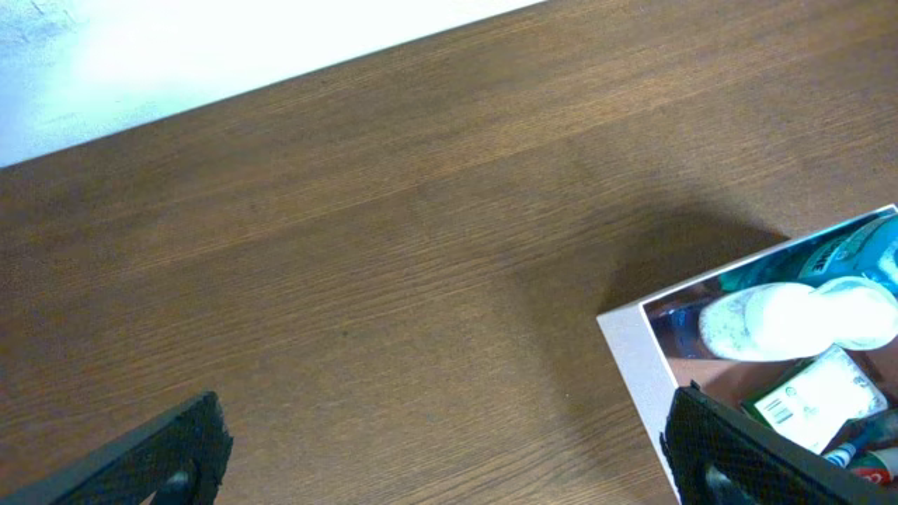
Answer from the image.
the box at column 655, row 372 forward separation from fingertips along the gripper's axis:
167mm
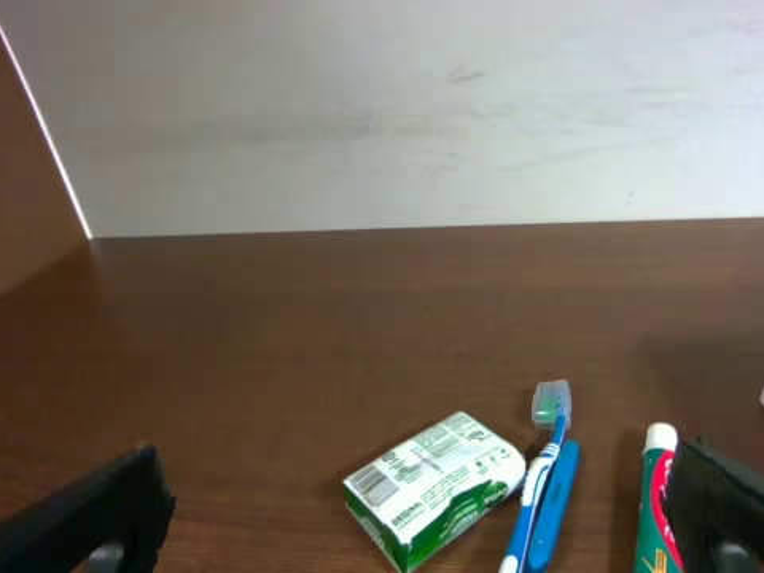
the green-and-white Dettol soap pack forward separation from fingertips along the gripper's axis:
117mm
